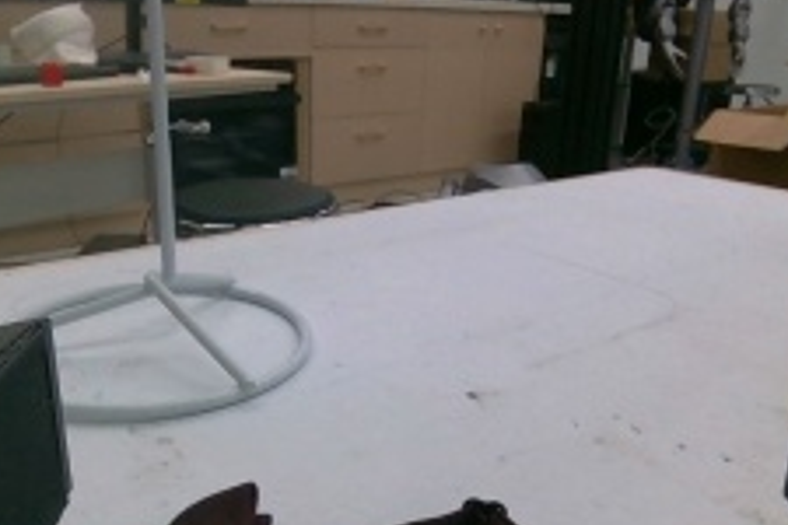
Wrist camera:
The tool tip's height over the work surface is nine centimetres.
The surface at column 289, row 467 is zero centimetres above the work surface.
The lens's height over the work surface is fourteen centimetres.
